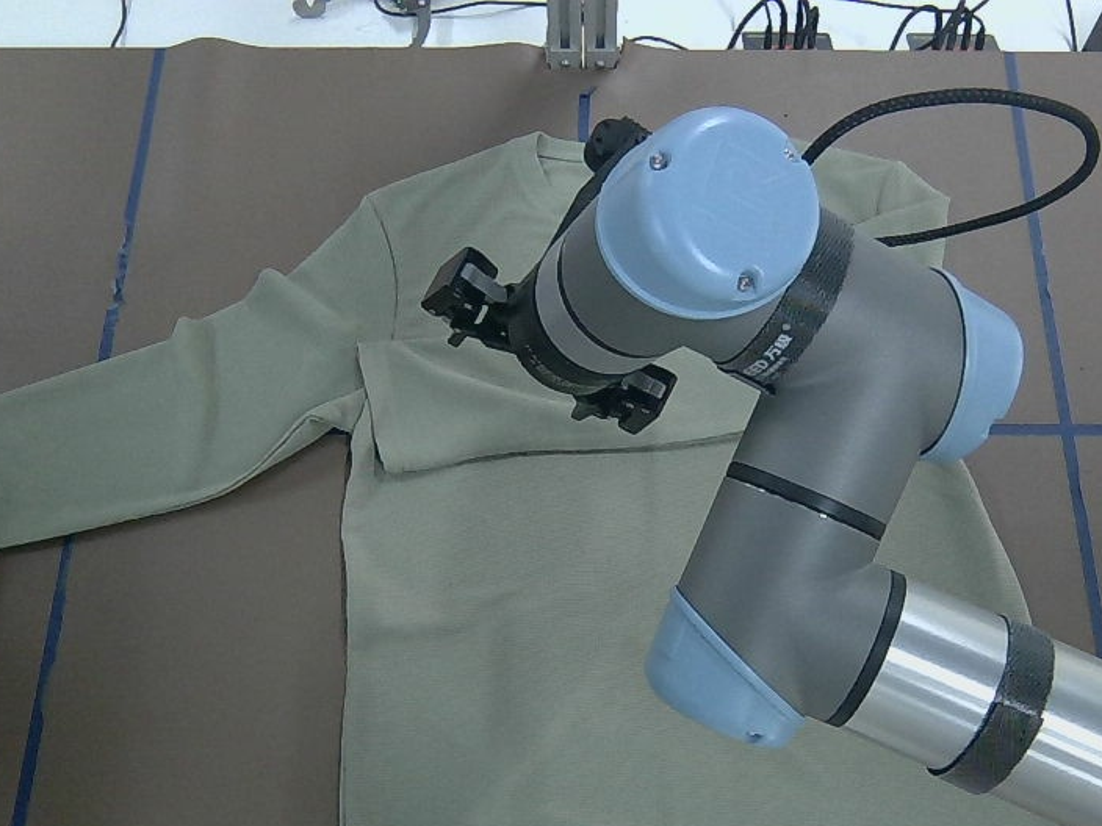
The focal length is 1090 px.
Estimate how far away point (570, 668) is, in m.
0.824
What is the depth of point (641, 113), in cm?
102.1
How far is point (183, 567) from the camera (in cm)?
85.5
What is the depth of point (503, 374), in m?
0.914
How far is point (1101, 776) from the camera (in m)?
0.456
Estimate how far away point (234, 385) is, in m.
0.912
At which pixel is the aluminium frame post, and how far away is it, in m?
(579, 33), 0.987 m
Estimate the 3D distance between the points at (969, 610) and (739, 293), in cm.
17.6
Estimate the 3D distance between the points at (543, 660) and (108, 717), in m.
0.325
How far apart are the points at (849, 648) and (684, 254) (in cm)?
17.6
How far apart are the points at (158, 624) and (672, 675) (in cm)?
51.7
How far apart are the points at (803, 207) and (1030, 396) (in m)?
0.557
